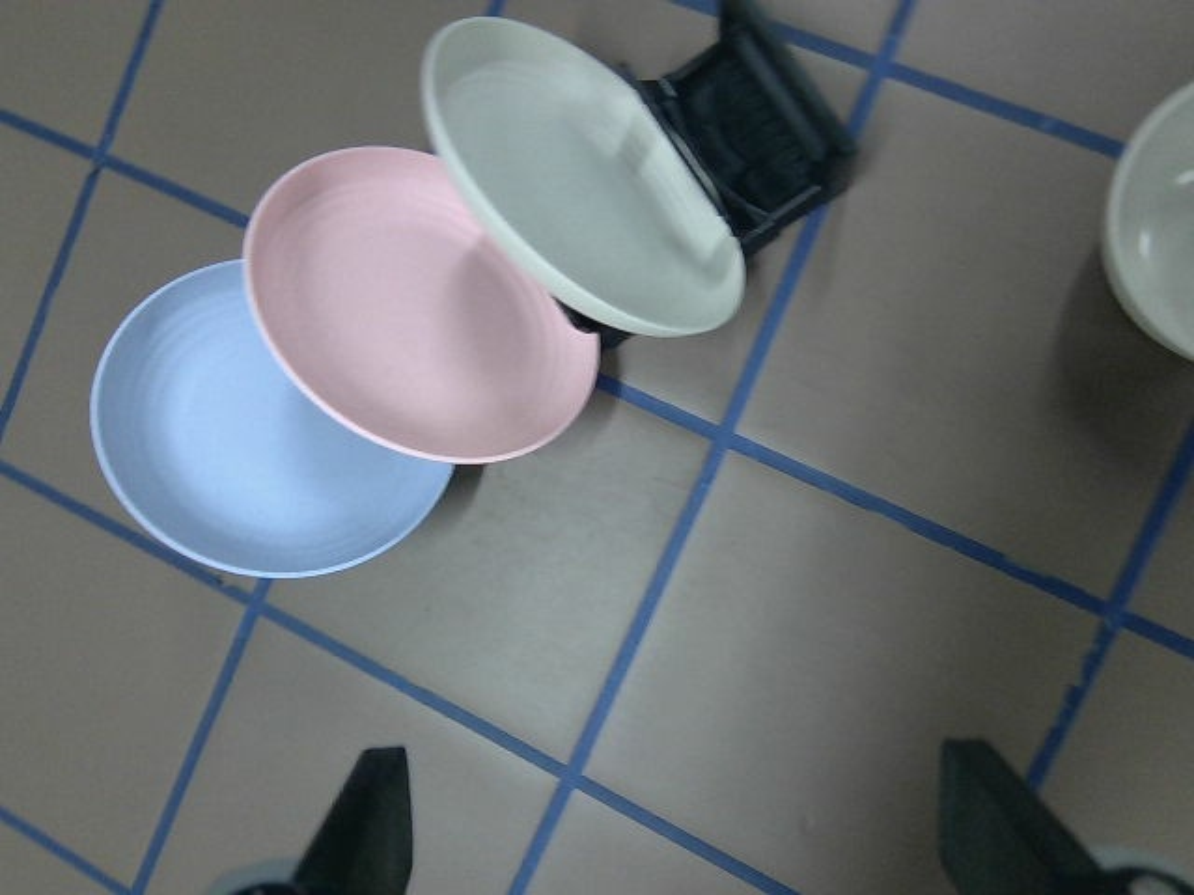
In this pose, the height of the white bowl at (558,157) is 16.7 cm.
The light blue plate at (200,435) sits 52.2 cm from the camera.
